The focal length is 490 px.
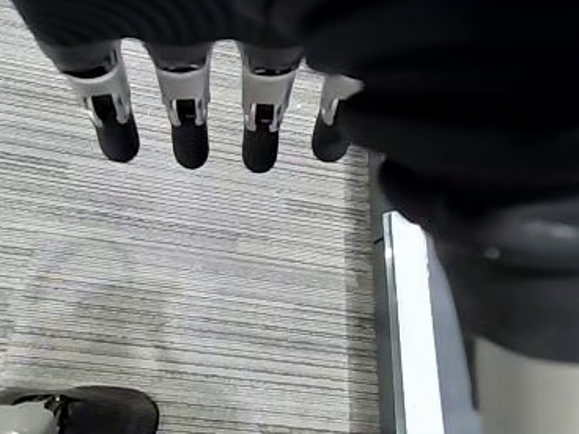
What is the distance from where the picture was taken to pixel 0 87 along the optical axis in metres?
0.648

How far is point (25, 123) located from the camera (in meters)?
0.641

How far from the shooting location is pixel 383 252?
59.4cm

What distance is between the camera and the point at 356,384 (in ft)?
2.127

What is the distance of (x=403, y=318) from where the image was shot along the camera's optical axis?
543mm

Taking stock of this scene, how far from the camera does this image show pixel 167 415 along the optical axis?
22.33 inches

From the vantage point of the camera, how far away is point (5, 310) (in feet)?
1.818

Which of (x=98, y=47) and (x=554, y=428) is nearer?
(x=554, y=428)

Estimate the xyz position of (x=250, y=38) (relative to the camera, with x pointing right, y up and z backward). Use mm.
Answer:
(-7, 33, -91)

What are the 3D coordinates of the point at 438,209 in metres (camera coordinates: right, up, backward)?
(0.019, 0.001, -0.065)

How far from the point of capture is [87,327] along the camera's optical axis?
57.4cm

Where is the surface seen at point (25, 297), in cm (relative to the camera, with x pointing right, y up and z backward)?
(-31.4, -9.7, -56.6)

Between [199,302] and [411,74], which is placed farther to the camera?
[199,302]

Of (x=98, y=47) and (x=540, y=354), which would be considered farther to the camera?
(x=98, y=47)

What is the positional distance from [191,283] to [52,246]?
0.180 meters

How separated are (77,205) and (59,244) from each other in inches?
2.26

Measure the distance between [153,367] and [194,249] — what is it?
158mm

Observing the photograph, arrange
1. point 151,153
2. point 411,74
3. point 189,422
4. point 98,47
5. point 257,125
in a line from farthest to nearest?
point 151,153 > point 189,422 > point 257,125 > point 98,47 > point 411,74

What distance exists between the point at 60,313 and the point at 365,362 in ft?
1.295

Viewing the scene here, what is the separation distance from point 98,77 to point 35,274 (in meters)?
0.532

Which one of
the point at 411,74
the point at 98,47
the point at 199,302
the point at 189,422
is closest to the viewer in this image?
the point at 411,74

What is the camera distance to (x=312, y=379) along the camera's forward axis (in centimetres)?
63.3

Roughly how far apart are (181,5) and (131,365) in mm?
567
